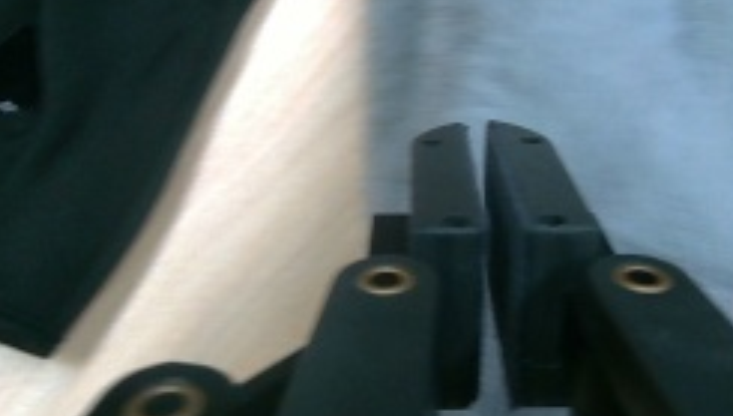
Compute the depth of the surface at (x=261, y=181) in camera coordinates. No need to be exact.
Answer:
0.20 metres
How much larger is the depth of the surface at (x=163, y=109) than that of the surface at (x=49, y=342)? No need to be exact.
Answer:
0.03 metres
ok so the surface at (x=480, y=73) and the surface at (x=219, y=154), which one is further away from the camera in this shot
Answer:
The surface at (x=219, y=154)
Next, the distance between the surface at (x=163, y=109) and the surface at (x=261, y=181). No need to be exact.
Answer:
0.03 metres
Depth of the surface at (x=16, y=408) from the viewer? No need to be exact.
Answer:
0.17 metres
How far into the scene is the surface at (x=531, y=34), counting from the camera? No need to be exact.
Answer:
0.16 metres
